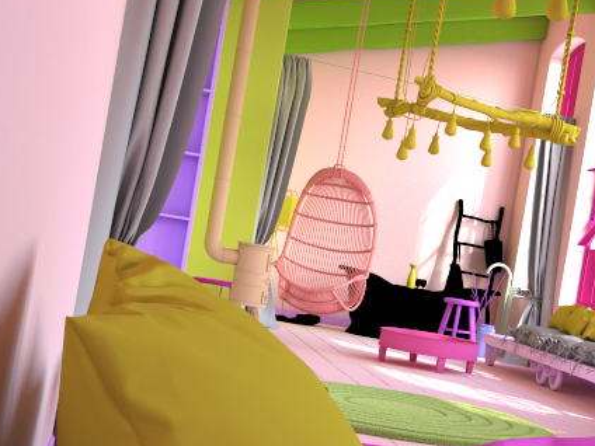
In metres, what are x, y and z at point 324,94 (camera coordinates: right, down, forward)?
(0.33, -1.51, 14.83)

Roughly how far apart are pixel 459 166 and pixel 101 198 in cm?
1086

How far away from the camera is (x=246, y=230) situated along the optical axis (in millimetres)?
11460

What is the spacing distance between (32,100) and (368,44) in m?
13.0

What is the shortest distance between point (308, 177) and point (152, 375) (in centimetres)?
1342

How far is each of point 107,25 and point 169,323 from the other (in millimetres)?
2201

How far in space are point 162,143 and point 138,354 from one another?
129 inches

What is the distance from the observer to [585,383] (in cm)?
1158

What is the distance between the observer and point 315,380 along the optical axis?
1.82 m

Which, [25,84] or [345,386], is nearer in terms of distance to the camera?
[25,84]

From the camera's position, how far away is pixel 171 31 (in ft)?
15.3

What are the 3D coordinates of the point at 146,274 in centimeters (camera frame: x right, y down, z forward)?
(-23, 8, 195)

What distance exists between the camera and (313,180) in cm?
1122

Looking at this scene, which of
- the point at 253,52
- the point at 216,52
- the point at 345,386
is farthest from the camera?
the point at 253,52

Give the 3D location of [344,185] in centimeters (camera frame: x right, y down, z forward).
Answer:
(43, -33, 1124)

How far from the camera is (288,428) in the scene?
156 centimetres

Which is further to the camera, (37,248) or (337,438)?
(37,248)

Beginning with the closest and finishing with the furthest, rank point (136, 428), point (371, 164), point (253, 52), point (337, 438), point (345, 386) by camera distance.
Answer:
1. point (136, 428)
2. point (337, 438)
3. point (345, 386)
4. point (253, 52)
5. point (371, 164)

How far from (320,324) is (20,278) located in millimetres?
12458

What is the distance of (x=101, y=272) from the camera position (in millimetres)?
2130

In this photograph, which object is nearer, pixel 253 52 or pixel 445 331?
pixel 253 52

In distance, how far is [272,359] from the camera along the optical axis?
168 cm

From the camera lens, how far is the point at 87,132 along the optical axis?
3.47 metres
